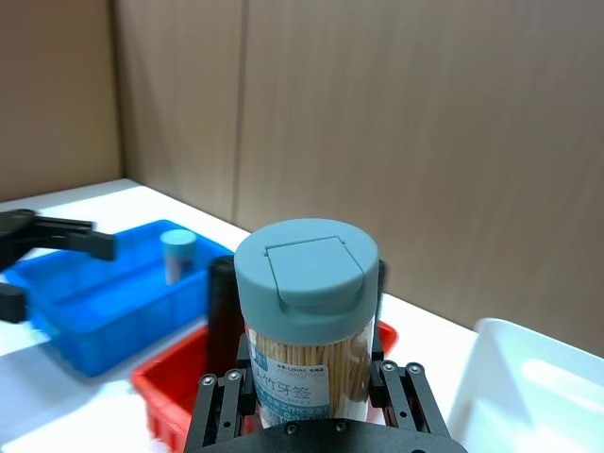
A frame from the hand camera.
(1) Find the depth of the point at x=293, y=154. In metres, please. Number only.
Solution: 0.665
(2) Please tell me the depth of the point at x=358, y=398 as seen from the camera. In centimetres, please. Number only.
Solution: 13.4
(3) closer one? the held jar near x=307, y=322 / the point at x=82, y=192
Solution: held jar near x=307, y=322
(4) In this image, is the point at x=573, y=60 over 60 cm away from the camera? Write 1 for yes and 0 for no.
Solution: 0
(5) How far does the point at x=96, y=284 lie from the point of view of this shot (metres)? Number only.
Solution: 0.546
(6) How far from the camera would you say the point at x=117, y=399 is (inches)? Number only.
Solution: 15.2
